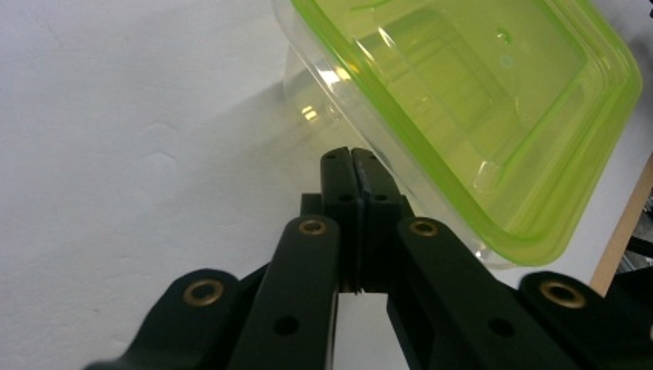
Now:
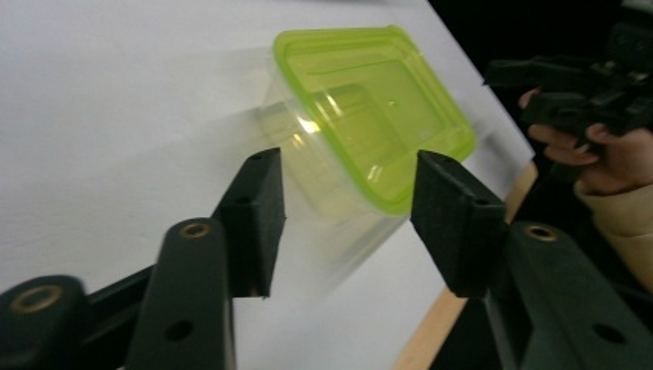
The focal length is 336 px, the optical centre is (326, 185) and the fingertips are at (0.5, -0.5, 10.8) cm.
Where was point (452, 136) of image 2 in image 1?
[593, 77]
